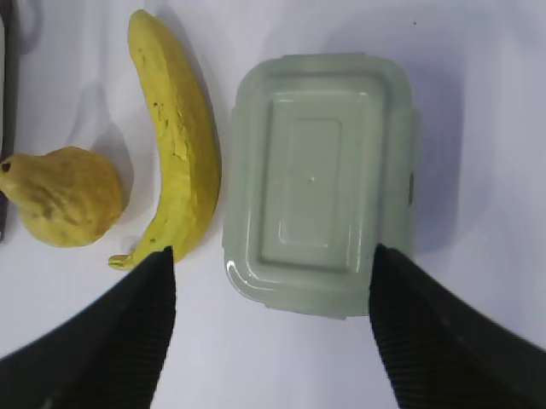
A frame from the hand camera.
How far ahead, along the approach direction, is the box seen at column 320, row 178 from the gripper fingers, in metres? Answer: 0.111 metres.
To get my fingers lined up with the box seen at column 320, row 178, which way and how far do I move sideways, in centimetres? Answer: Right 2.9 centimetres.
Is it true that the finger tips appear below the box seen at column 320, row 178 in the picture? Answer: Yes.
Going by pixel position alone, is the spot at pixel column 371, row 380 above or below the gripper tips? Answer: Below.
